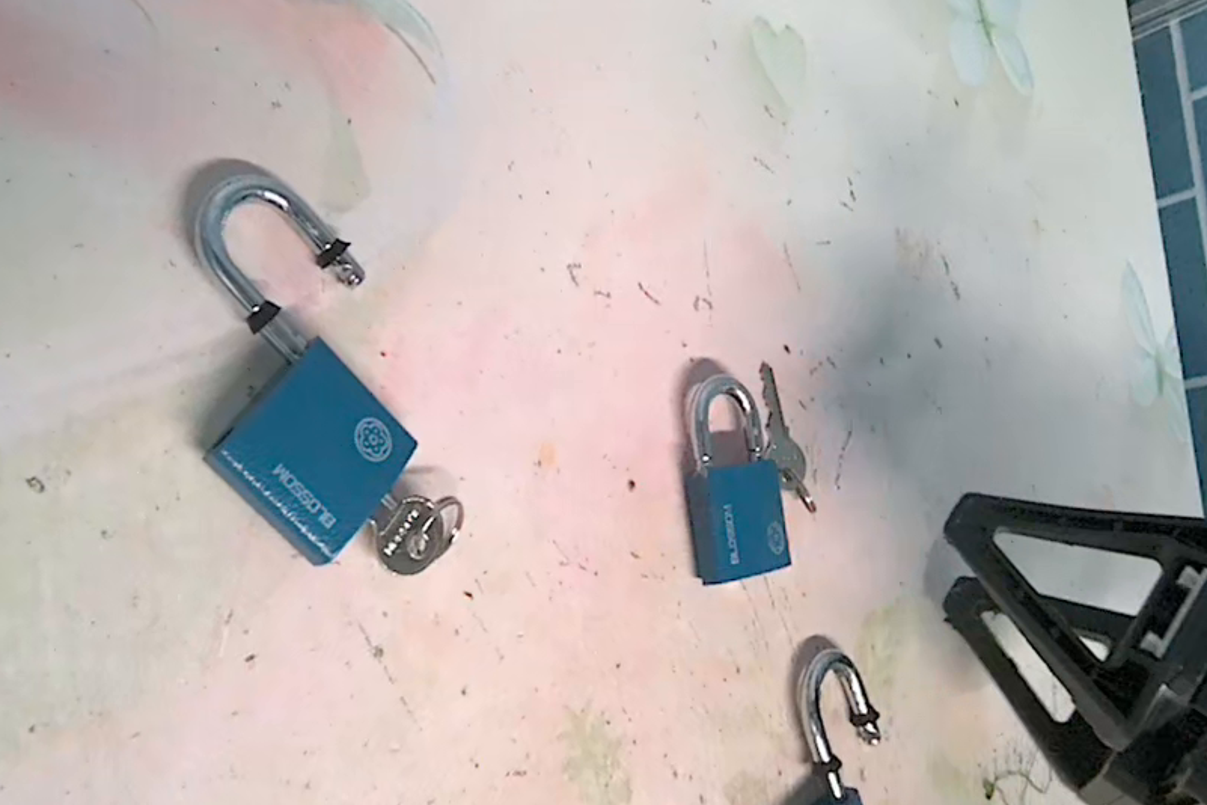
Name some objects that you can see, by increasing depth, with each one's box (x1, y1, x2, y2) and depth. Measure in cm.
1. blue padlock: [196, 170, 414, 564], 23.2 cm
2. silver key: [375, 493, 464, 576], 25.5 cm
3. blue padlock: [686, 372, 791, 583], 32.8 cm

